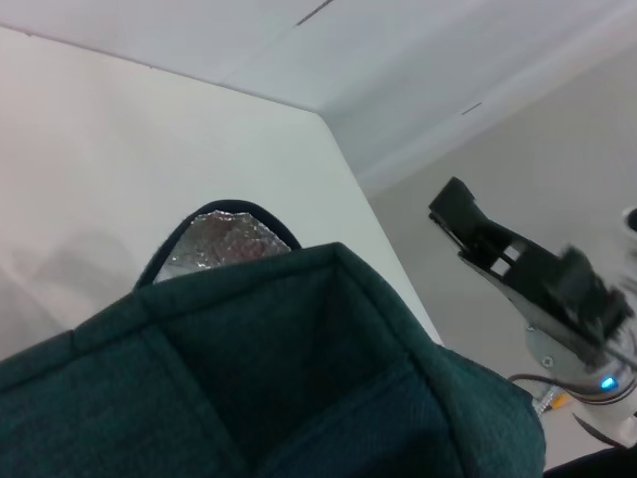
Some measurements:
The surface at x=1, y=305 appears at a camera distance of 0.34 meters.
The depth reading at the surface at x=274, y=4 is 0.57 meters.
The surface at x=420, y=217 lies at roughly 1.58 meters from the camera.
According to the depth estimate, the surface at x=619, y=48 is 1.35 meters from the camera.
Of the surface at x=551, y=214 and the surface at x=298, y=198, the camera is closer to the surface at x=298, y=198.
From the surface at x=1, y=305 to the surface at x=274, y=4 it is 0.35 meters.
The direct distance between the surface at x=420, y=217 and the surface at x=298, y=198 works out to 0.90 meters.
